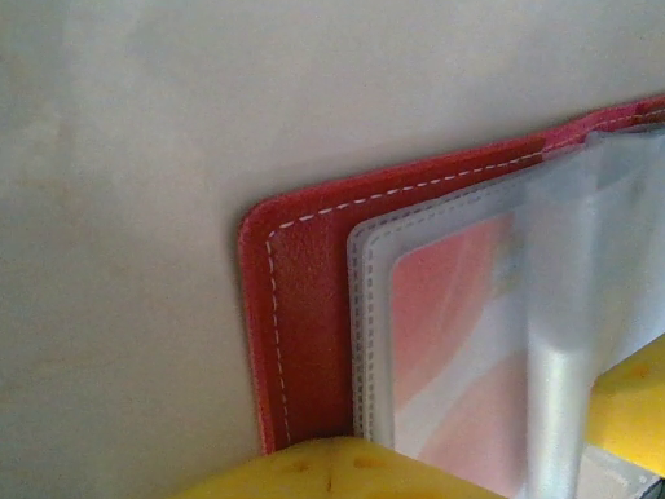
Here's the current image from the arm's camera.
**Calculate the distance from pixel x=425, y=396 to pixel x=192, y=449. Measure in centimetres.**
4.2

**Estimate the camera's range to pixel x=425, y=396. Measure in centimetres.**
9.1

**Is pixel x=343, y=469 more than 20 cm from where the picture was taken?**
No.

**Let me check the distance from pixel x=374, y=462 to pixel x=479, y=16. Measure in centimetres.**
6.7

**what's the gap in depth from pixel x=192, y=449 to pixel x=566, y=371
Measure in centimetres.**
4.0

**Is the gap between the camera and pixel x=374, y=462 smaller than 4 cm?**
No.

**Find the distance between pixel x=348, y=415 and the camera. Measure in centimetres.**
8.2

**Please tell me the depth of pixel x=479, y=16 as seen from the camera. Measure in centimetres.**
7.3

